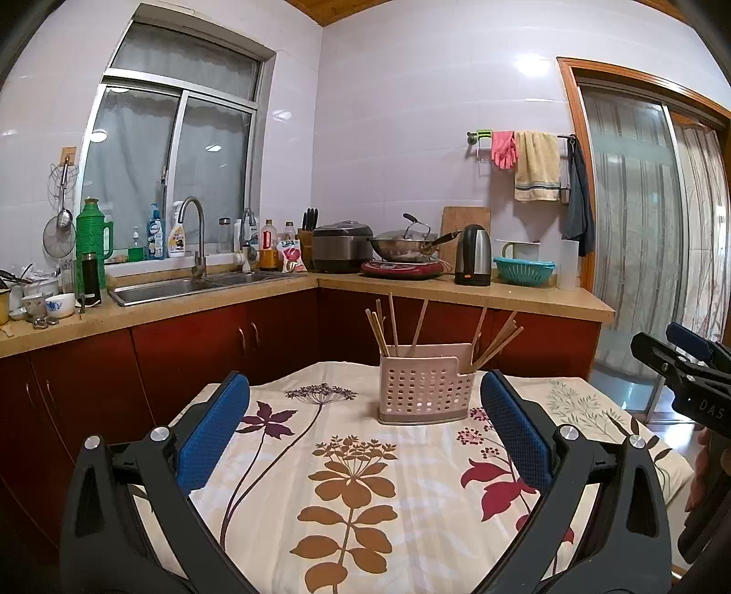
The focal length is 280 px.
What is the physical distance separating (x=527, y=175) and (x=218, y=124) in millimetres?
1787

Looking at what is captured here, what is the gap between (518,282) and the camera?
3.493 ft

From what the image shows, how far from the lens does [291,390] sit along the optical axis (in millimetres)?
643

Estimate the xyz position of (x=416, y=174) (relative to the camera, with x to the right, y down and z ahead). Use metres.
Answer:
(0.286, -0.678, 1.475)

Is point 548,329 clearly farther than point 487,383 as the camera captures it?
Yes

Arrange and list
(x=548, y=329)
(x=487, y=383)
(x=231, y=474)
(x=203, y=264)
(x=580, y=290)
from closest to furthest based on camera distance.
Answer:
(x=487, y=383)
(x=231, y=474)
(x=548, y=329)
(x=580, y=290)
(x=203, y=264)

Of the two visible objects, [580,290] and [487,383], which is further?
[580,290]

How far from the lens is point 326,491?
0.333m

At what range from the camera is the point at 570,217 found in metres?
0.997

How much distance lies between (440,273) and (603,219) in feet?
3.515

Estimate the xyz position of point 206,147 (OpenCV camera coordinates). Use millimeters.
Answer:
(-962, -888, 1328)

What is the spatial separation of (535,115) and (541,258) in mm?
774

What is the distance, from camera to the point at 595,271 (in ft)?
3.372

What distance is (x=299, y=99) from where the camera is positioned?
162.7 centimetres

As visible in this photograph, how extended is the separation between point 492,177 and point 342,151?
0.985 metres

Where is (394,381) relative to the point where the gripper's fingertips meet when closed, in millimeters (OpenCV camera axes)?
(52, 121, 357)

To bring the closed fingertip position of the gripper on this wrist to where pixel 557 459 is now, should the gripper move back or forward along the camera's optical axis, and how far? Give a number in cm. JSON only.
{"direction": "back", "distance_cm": 7.4}

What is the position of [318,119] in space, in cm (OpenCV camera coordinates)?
(-35.3, -129.5, 176.9)

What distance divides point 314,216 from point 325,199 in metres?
0.393

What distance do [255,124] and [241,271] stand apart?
0.994 meters

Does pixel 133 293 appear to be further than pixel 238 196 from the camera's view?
No

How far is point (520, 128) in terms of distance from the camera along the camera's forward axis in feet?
3.660

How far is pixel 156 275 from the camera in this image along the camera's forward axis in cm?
103.1

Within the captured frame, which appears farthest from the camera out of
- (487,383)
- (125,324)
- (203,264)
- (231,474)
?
(203,264)

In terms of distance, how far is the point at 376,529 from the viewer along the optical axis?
0.266 m

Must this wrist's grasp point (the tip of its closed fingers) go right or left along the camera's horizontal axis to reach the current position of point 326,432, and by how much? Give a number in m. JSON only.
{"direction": "left", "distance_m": 0.072}

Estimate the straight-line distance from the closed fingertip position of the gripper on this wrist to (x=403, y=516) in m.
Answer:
0.307
